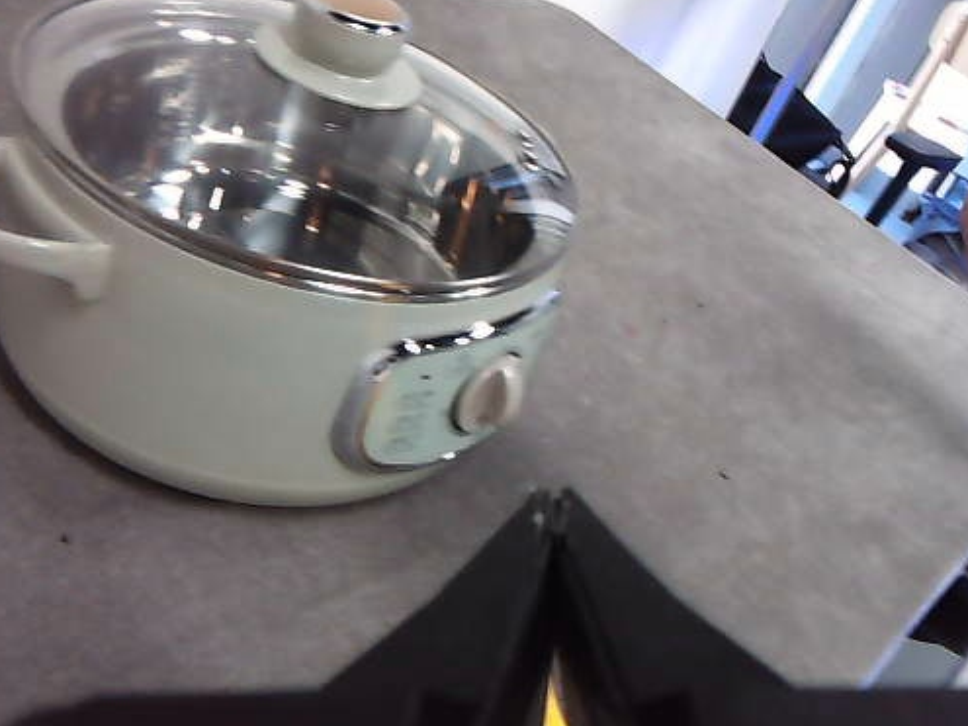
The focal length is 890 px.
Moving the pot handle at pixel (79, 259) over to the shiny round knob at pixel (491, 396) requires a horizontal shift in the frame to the right.
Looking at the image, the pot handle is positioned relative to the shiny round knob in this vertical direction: up.
